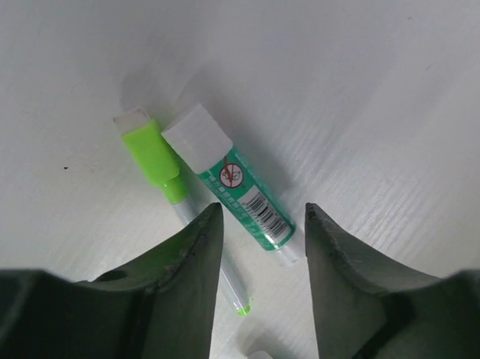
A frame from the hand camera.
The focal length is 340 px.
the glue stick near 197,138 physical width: 0.7 in
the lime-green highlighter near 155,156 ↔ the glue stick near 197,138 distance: 0.7 in
